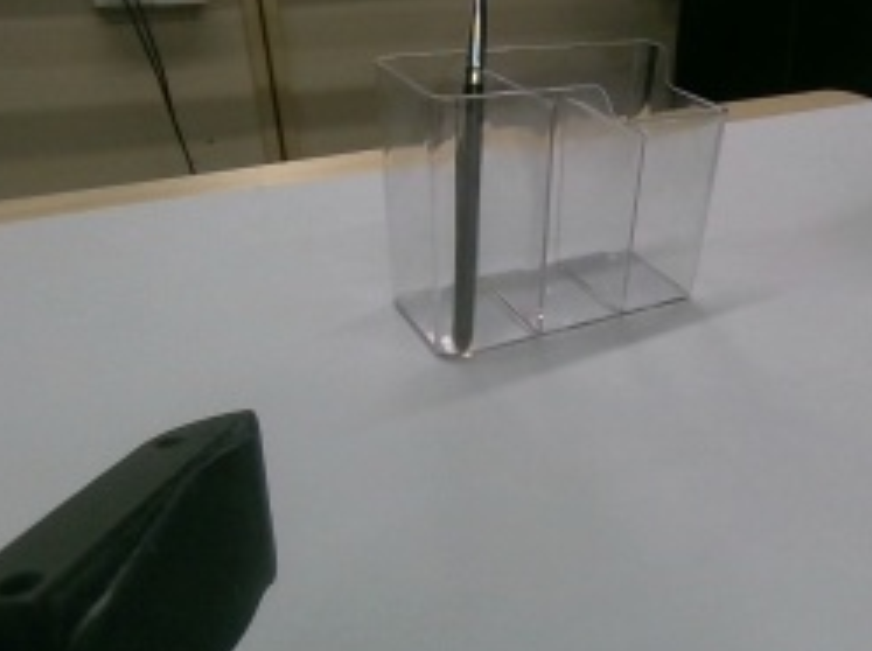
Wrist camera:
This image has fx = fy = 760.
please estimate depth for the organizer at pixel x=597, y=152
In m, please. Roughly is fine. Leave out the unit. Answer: 0.28
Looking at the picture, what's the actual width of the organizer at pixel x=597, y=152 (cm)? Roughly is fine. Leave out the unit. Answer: 13
